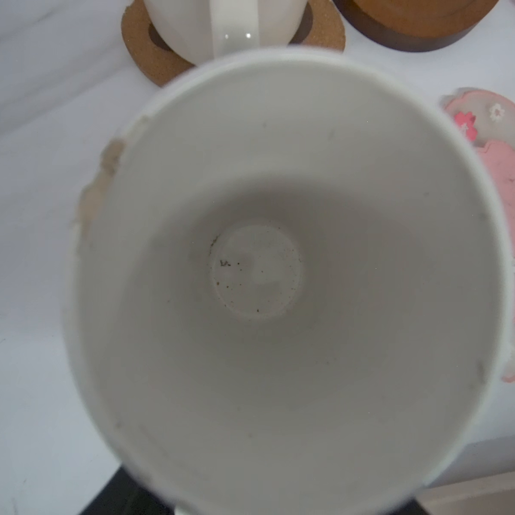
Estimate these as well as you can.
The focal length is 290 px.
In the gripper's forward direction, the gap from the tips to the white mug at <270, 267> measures 71 mm.
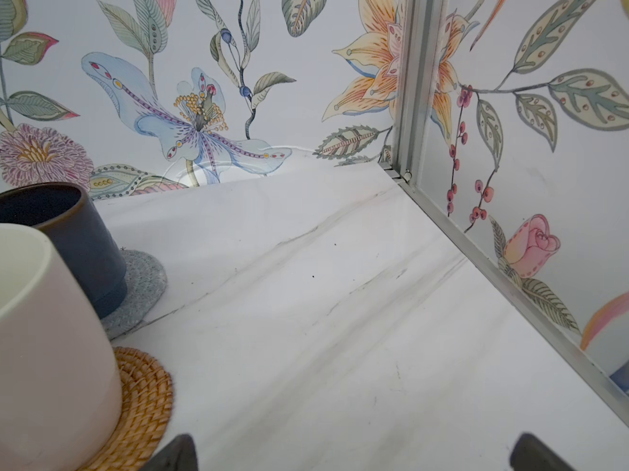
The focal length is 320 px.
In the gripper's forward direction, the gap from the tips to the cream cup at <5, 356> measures 25 mm.
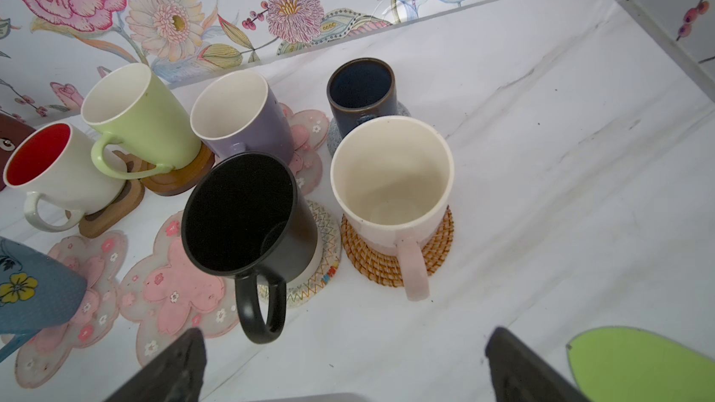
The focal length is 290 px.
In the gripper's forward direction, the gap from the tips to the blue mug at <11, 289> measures 128 mm.
